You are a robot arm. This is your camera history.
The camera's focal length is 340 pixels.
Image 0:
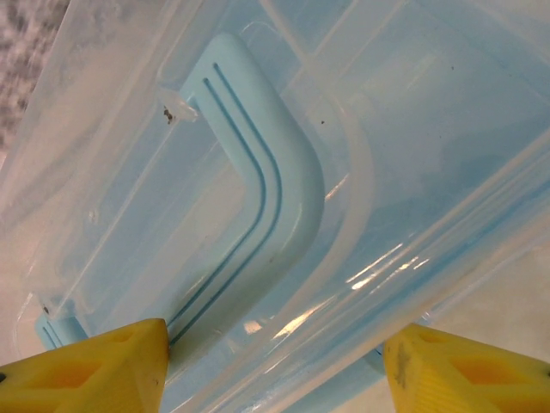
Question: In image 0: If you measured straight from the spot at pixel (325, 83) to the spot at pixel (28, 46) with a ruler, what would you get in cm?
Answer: 20.7 centimetres.

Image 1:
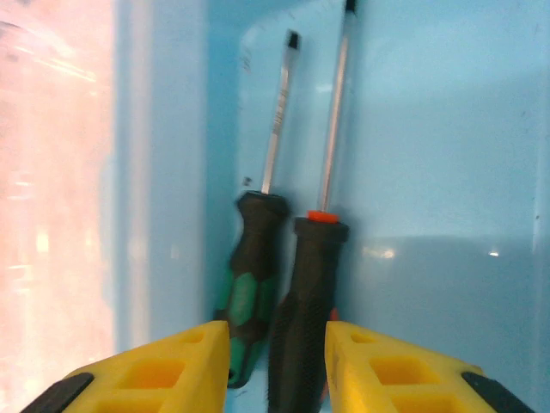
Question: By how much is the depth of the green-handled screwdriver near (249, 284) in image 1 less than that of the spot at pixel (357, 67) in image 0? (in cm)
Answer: 3.3 centimetres.

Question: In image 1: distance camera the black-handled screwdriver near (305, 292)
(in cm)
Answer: 13.7 centimetres.

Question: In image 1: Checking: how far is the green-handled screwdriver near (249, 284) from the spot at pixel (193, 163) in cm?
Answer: 9.5 centimetres.

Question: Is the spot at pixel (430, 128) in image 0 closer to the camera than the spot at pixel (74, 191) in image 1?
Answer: Yes.

